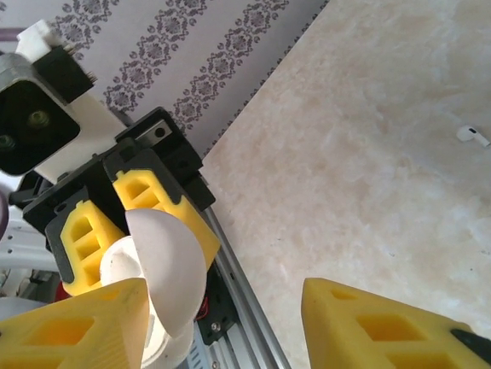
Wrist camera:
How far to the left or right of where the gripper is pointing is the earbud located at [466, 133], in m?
Right by 0.262m
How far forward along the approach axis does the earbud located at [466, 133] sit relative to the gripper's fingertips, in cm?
Approx. 26.7cm
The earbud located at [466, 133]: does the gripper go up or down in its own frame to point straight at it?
Down
